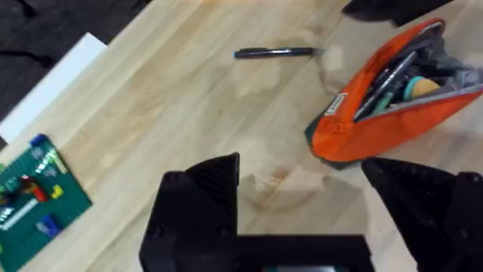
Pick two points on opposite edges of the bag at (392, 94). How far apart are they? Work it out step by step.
Actual span ≈ 22.8 cm
Opposite edges: (310, 149), (451, 57)
Span in pixels = sqrt((451 - 310)^2 + (149 - 57)^2) = 168 px
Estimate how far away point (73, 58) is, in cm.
88.6
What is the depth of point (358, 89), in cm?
33.9
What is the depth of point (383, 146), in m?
0.349
